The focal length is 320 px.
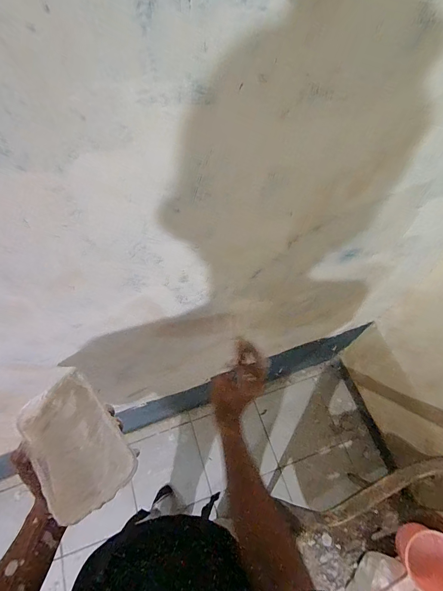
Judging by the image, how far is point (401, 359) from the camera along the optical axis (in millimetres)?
1075

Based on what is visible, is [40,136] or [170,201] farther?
[170,201]

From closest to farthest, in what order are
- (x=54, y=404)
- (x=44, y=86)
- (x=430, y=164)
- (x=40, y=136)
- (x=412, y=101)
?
(x=44, y=86), (x=40, y=136), (x=412, y=101), (x=430, y=164), (x=54, y=404)

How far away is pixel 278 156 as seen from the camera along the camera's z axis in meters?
0.32

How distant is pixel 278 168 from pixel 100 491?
45.6cm

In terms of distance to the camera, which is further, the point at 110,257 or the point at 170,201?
the point at 110,257

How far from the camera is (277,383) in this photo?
1516 mm

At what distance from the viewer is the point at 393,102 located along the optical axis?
0.30 metres

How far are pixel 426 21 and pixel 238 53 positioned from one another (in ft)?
0.50

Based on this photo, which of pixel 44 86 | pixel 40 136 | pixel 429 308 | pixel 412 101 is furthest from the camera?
pixel 429 308

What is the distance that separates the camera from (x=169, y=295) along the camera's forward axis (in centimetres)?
48.2

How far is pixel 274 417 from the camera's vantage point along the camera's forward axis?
146.3 centimetres

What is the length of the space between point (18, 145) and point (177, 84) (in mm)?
121

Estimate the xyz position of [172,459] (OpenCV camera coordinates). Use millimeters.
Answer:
(-218, 723, 1406)

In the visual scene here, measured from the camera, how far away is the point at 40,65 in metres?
0.19

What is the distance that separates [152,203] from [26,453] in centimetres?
37.3

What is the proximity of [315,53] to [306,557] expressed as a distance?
115.6 cm

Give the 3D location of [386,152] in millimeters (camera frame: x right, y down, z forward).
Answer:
(187, -163, 361)

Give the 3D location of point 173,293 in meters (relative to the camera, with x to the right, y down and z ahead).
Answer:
(-0.072, -0.004, 0.481)

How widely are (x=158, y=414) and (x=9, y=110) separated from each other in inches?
54.60

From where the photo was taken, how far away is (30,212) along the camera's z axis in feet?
0.91

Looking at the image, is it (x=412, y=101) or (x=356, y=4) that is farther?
(x=412, y=101)

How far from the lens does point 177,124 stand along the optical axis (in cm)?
25.1
